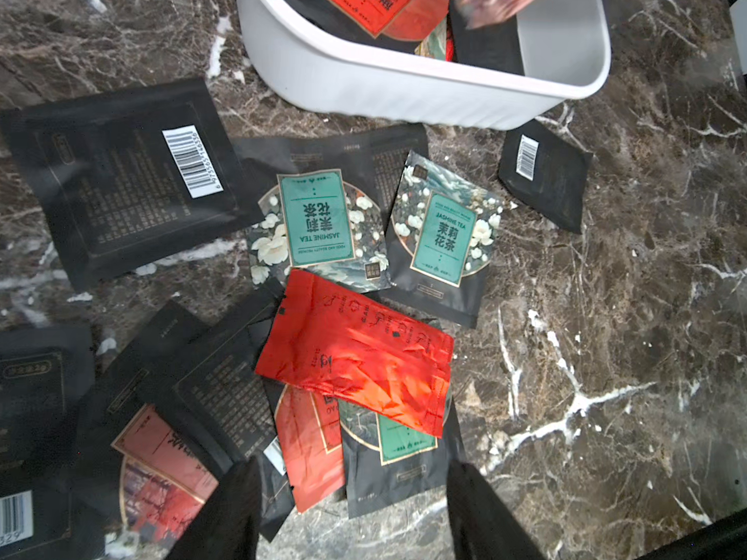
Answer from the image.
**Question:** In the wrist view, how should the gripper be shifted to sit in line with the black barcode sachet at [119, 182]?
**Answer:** 0.113 metres left and 0.055 metres up

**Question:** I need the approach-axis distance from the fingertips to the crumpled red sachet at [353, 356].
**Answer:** approx. 0.078 metres

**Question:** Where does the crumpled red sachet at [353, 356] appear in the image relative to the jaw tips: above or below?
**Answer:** above

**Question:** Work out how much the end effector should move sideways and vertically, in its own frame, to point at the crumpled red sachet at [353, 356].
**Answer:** 0.005 metres left and 0.022 metres down

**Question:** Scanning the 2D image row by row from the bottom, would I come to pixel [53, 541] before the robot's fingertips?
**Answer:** yes

